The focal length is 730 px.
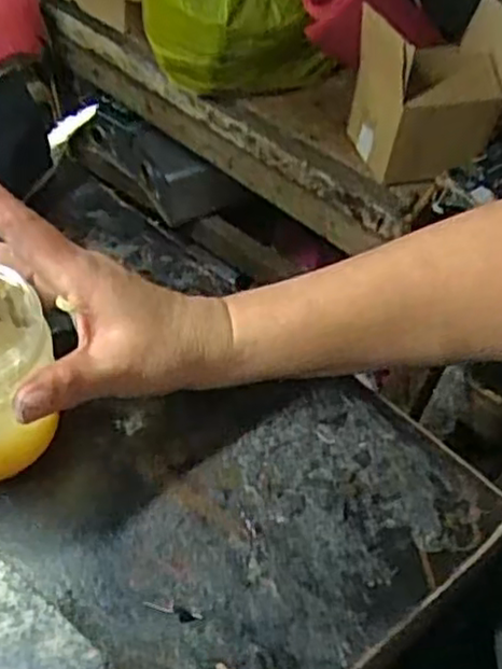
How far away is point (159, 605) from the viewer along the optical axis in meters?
0.301

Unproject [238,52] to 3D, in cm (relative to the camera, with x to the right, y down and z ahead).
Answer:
(-2.3, -35.7, 100.3)

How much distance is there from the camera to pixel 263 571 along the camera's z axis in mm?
316

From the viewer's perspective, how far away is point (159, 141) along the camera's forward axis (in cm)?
120.6

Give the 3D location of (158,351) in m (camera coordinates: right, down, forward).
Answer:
(-0.043, 0.009, 0.331)

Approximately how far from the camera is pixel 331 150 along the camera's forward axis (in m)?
1.013

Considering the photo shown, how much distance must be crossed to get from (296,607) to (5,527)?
0.137 meters

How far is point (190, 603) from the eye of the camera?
0.302 metres

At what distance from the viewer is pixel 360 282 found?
36.9 cm

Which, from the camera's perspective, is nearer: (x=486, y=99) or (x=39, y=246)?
(x=39, y=246)

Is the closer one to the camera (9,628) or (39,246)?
(9,628)

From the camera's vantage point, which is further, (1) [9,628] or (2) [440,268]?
(2) [440,268]

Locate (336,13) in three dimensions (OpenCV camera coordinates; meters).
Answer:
(0.098, -0.392, 0.993)

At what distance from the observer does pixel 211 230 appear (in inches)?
51.85

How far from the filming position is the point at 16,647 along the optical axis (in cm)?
26.4

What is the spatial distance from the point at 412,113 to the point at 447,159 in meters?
0.100

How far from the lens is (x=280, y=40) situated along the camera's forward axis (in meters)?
1.021

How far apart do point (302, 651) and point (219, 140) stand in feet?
3.052

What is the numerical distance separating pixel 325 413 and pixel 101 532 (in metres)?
0.130

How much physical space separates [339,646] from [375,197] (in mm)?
744

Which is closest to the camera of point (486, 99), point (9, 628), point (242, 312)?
point (9, 628)

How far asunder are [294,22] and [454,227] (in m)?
0.735

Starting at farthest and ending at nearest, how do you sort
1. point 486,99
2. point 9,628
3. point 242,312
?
point 486,99 → point 242,312 → point 9,628
